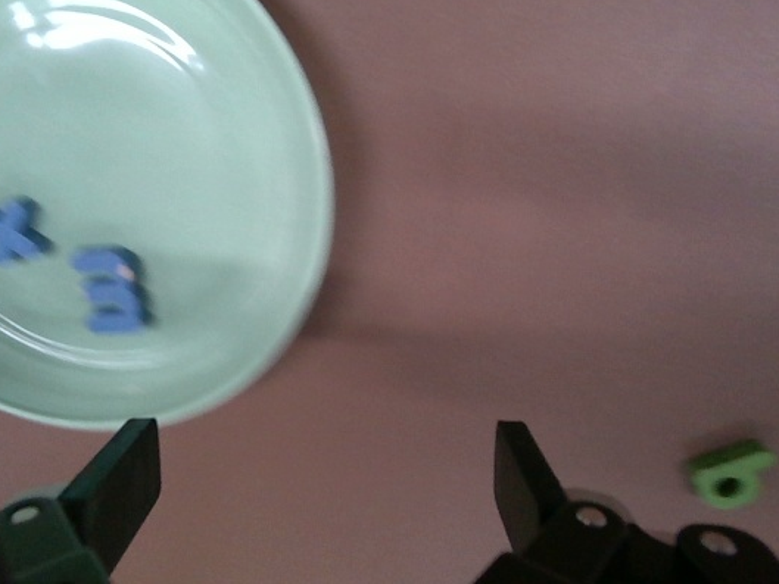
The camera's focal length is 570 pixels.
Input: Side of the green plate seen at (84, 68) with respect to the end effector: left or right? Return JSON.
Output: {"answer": "left"}
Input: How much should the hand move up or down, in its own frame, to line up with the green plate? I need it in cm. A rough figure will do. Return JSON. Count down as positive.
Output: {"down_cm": -12}
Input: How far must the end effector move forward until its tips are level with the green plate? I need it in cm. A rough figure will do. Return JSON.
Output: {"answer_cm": 6}
